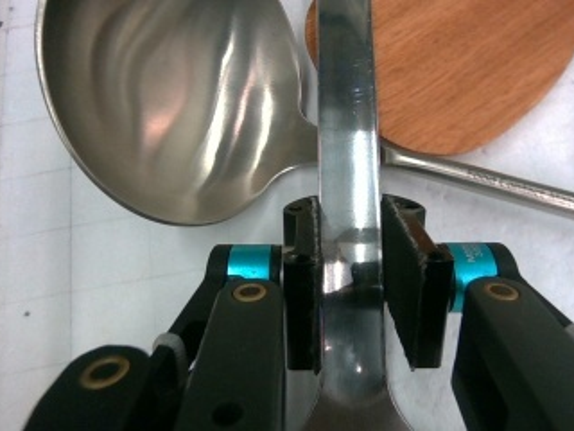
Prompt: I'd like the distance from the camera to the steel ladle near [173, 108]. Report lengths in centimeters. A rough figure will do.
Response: 11 cm

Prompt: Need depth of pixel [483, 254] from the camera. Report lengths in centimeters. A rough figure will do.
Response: 7 cm

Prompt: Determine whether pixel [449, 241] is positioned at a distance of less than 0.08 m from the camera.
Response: no

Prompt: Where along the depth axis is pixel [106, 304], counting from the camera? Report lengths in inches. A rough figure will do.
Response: 5 in

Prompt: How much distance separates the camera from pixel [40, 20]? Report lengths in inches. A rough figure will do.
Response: 3 in

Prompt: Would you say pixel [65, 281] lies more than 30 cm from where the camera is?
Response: no

